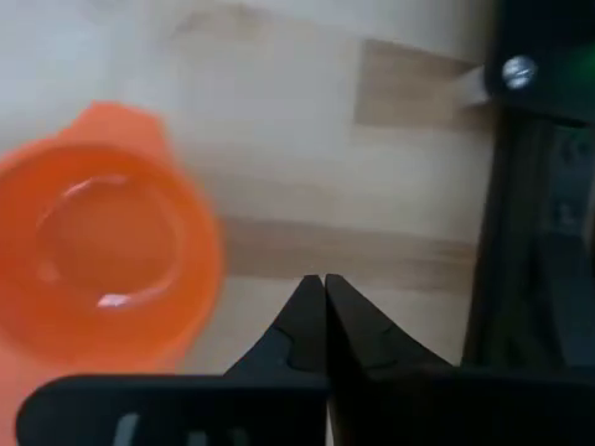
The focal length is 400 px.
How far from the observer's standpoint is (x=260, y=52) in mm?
136

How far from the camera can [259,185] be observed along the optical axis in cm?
14.0

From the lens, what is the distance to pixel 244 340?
14.4 cm

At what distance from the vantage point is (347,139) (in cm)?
14.7

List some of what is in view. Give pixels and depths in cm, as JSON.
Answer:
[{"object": "orange cup", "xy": [98, 263], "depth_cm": 12.7}]

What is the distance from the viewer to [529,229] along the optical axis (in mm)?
163

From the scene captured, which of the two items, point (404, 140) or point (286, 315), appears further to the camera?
point (404, 140)

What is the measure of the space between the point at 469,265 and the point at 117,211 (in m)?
0.136

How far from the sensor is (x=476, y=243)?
167 mm

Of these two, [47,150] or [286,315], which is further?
[47,150]

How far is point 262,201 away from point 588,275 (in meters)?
0.132

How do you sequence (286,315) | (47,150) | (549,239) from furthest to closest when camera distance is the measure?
(549,239) > (47,150) > (286,315)

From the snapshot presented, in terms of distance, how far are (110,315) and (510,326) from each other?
0.500 feet

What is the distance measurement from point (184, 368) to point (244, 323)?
26mm

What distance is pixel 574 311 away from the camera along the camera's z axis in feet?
0.523

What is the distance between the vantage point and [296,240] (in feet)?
0.480

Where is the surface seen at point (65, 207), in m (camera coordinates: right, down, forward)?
(-0.074, -0.005, 0.123)

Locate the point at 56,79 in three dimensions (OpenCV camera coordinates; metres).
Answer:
(-0.074, -0.044, 0.118)
